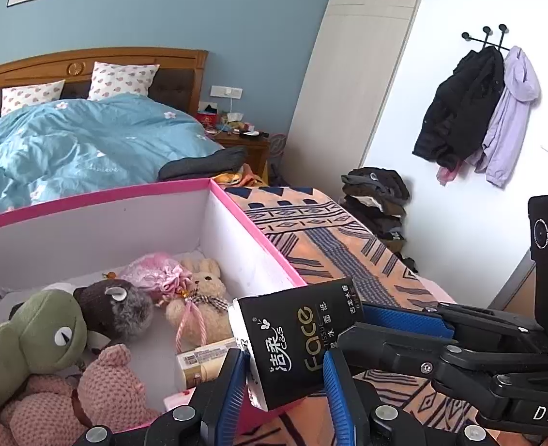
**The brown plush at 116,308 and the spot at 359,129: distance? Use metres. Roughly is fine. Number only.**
1.93

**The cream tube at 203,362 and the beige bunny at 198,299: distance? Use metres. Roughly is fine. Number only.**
0.08

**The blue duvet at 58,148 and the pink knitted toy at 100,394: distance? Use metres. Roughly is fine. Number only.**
0.99

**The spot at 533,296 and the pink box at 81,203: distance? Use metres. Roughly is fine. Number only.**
1.61

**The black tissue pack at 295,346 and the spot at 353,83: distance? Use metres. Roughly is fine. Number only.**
2.11

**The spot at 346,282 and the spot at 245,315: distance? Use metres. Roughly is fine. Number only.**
0.05

